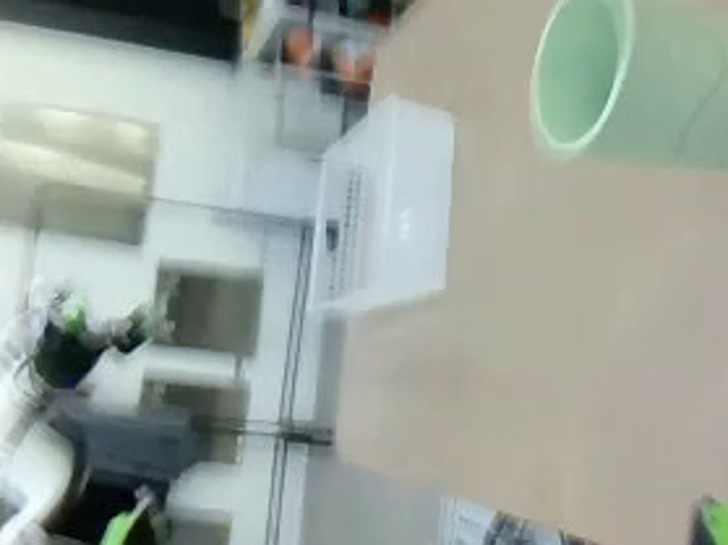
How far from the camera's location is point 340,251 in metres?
1.225

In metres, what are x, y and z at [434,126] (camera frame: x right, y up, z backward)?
(0.074, 0.154, -0.995)

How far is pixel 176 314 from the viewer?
4345 millimetres

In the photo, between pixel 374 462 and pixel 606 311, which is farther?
pixel 374 462

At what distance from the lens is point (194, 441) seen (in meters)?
4.166

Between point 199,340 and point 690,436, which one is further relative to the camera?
point 199,340

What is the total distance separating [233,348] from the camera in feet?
14.445

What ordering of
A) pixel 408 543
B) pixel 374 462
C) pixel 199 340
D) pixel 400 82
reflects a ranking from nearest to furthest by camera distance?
pixel 374 462 < pixel 400 82 < pixel 408 543 < pixel 199 340

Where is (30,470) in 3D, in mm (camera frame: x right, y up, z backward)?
(-454, -270, -1218)

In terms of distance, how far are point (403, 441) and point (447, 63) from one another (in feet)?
1.391

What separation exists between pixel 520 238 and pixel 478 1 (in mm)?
304

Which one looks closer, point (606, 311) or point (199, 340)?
point (606, 311)

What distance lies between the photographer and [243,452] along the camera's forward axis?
14.389 feet

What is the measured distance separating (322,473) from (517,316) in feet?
11.808

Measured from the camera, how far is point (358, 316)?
1.245m

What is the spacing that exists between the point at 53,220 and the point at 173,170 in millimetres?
621

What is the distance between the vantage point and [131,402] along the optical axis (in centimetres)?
424.8

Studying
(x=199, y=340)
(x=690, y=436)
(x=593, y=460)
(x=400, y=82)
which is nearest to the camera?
(x=690, y=436)

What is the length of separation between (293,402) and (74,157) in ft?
5.093

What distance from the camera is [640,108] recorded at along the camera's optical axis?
1.287 ft

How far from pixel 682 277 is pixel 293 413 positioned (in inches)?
155.75

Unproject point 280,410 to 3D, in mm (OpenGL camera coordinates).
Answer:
(-396, -653, -4439)

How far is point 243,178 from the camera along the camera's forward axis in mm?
4343
